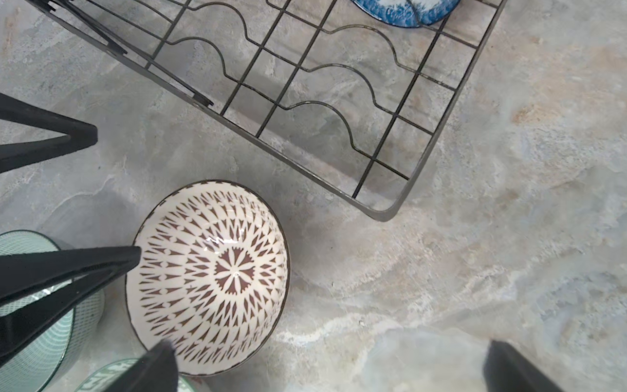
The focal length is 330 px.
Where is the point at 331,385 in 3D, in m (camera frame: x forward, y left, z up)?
(0.247, -0.014, -0.128)

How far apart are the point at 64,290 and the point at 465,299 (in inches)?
9.58

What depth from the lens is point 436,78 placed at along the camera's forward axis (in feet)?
0.849

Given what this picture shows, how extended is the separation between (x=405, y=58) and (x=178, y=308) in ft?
0.837

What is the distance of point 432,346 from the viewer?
235 mm

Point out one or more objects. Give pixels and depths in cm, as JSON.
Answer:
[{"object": "white brown-lattice bowl", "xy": [208, 275], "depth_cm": 26.5}]

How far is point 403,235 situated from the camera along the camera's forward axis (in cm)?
24.9

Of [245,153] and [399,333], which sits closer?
[399,333]

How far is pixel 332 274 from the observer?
258 millimetres

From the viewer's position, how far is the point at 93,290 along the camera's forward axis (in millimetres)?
184

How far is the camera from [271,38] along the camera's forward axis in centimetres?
29.8

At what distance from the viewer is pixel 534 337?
22.1cm

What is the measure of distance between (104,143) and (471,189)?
1.091 ft

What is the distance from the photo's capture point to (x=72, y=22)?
357mm

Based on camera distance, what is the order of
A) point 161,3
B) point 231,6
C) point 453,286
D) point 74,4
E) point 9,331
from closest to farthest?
point 9,331 → point 453,286 → point 231,6 → point 161,3 → point 74,4

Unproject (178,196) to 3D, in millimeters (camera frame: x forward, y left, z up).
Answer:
(234, 93, 1)

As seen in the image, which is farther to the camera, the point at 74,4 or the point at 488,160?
the point at 74,4

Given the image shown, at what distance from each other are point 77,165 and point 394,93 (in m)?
0.304
